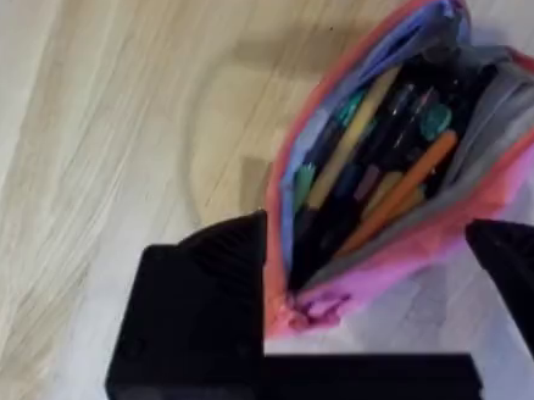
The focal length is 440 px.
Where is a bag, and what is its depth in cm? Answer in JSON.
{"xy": [521, 104], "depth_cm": 21.0}
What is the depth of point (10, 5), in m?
0.33
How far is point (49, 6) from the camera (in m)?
0.33
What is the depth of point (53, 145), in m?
0.34
